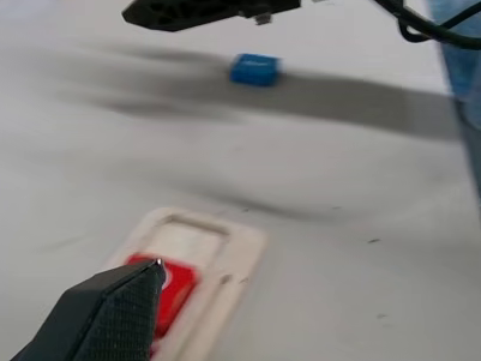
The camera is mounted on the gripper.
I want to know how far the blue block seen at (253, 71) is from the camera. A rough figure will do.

Around 13 in.

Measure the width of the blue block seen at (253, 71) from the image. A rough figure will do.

Around 1 in.

